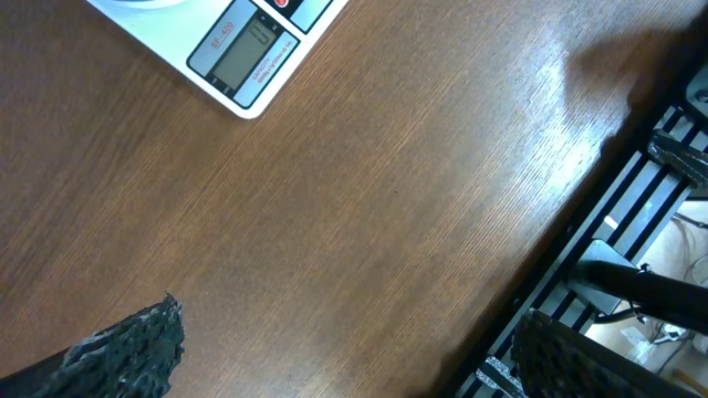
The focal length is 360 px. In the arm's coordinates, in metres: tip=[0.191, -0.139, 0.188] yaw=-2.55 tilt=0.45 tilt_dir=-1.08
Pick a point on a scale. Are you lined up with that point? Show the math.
Scale: at (237, 43)
Where the gripper would land: (340, 238)
Offset right in the image ≈ -0.079 m
Offset up in the image ≈ 0.148 m
Image right, in the arm's axes = (cos(yaw), sin(yaw)) = (cos(-2.55), sin(-2.55)) = (-0.830, -0.558)
Image up, in the arm's axes = (-sin(yaw), cos(yaw)) = (0.558, -0.830)
Move = offset right × image right + offset up × image up = -0.079 × (-0.830, -0.558) + 0.148 × (0.558, -0.830) = (0.148, -0.079) m
Goal = tip + move = (0.191, -0.139) + (0.148, -0.079) = (0.339, -0.218) m
Length of the move = √(0.148² + (-0.079)²) = 0.168 m
Lined up (within 0.02 m)? 0.168 ≥ 0.02, so no
